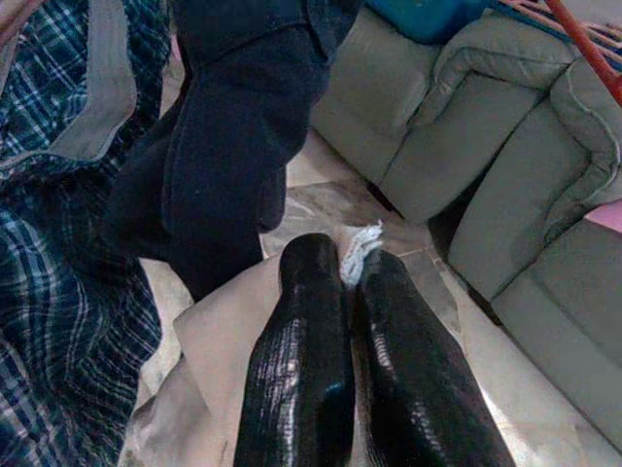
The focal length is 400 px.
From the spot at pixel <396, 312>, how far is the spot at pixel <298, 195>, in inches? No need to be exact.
41
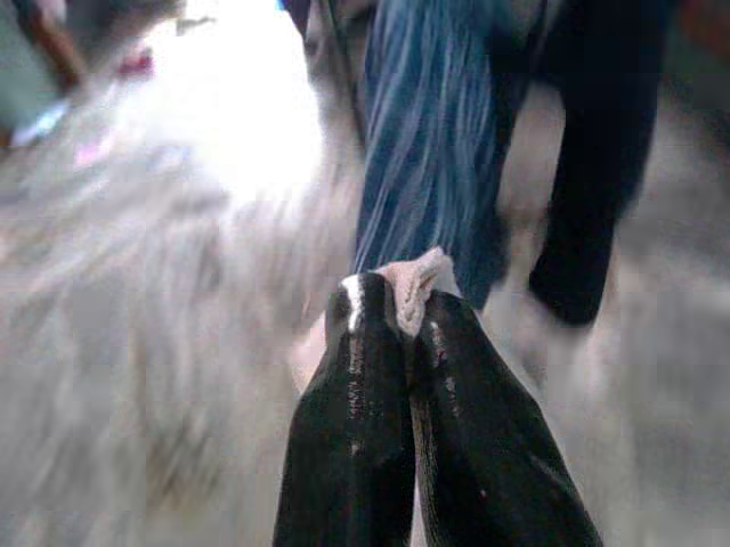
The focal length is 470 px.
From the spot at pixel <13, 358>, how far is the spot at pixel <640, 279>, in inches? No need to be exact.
52
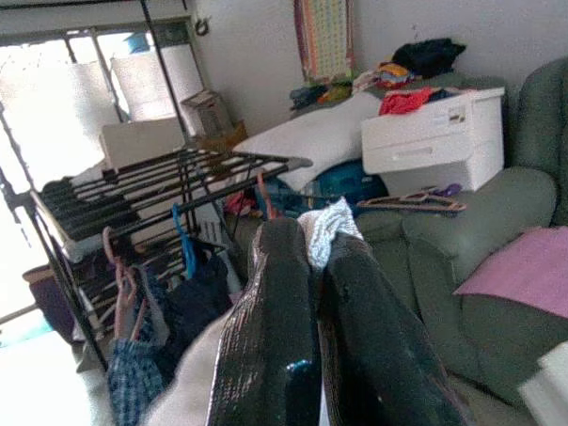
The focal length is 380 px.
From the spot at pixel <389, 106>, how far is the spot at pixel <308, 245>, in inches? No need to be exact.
51
